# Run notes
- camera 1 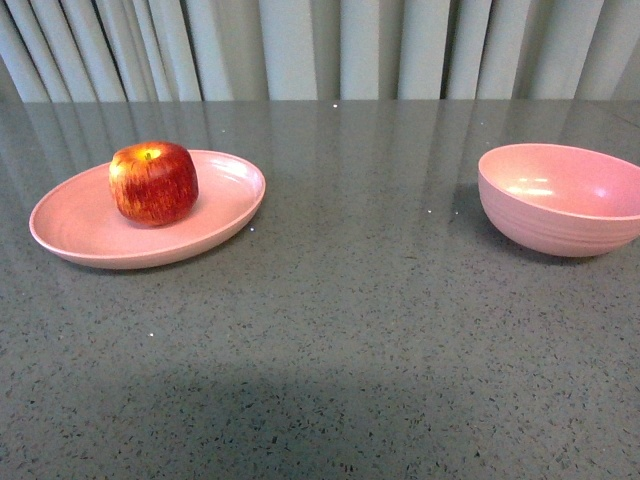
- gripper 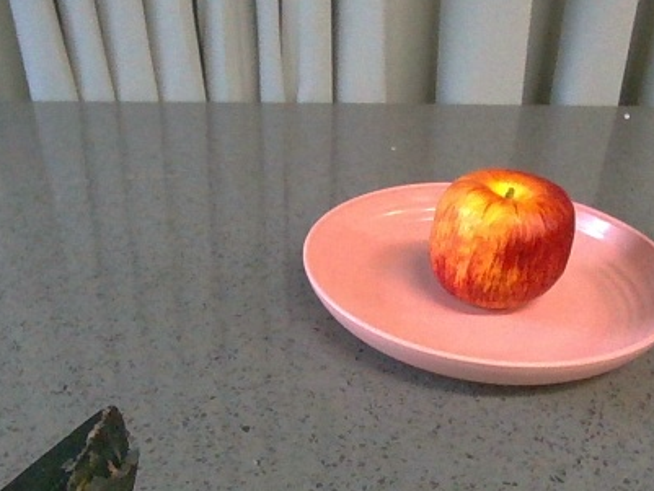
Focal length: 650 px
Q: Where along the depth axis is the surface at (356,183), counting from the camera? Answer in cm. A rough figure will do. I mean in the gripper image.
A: Roughly 51 cm.
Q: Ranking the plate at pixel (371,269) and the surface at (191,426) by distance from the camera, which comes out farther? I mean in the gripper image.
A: The plate at pixel (371,269).
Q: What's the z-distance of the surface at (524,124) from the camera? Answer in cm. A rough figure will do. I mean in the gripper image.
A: Roughly 66 cm.
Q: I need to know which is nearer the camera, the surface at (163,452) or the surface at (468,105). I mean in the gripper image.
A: The surface at (163,452).
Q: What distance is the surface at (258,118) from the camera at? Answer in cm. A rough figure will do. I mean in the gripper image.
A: Roughly 67 cm.
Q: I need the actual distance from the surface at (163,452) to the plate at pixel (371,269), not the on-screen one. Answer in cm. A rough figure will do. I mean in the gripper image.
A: Roughly 16 cm.
